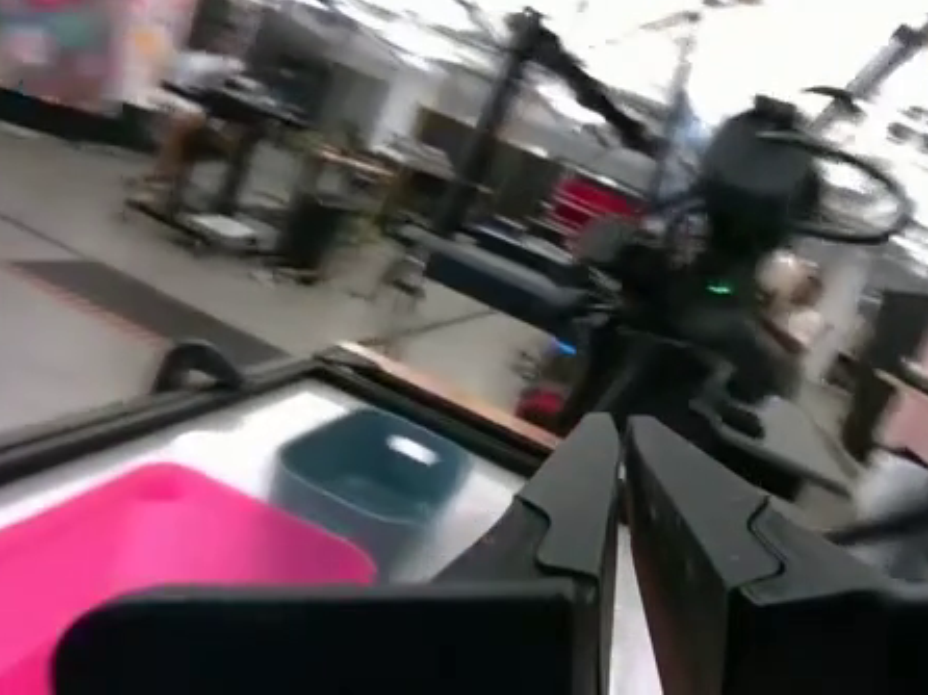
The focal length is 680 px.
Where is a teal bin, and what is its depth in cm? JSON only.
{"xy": [369, 475], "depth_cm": 53.0}
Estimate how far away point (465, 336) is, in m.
4.444
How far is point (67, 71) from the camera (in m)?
4.817
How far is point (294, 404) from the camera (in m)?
0.625
